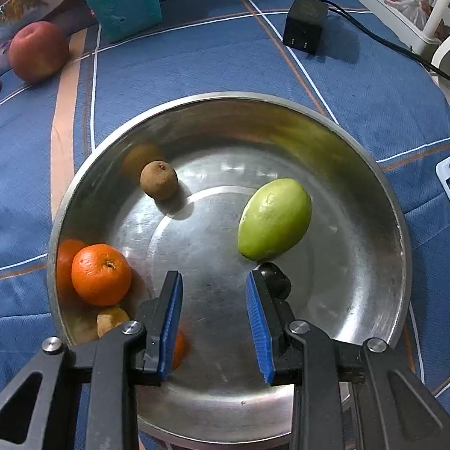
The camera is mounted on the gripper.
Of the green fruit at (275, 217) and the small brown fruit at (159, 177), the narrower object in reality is the small brown fruit.
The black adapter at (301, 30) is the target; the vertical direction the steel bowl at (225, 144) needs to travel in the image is up.
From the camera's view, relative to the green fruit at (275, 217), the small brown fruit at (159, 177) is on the left.
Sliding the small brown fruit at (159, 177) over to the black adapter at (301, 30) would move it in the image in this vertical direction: up.
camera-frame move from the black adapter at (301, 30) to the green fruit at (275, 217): 0.052 m left, 0.179 m down and 0.058 m back
